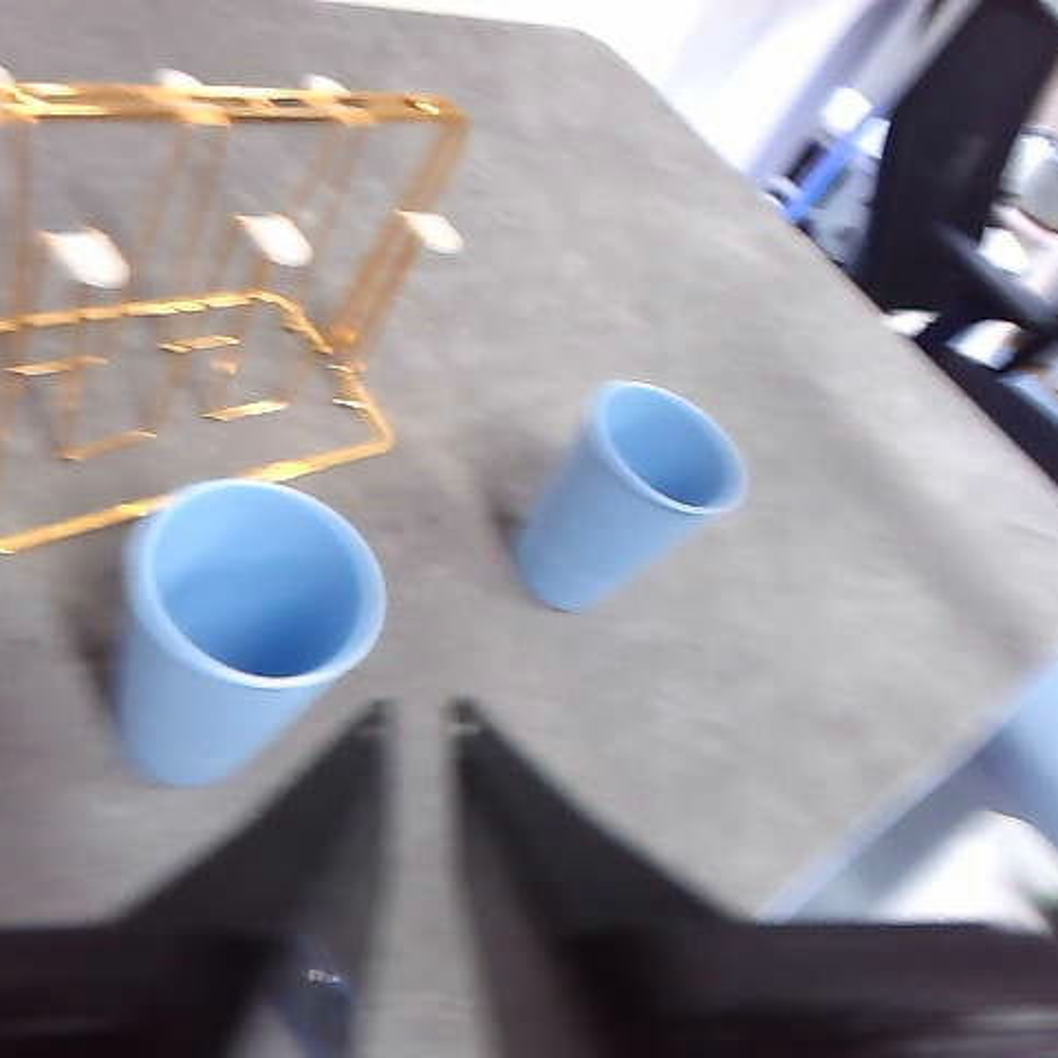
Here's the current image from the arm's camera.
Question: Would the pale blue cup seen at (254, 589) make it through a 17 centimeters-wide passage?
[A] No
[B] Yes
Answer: B

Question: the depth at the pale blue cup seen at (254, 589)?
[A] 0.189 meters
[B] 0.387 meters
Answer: B

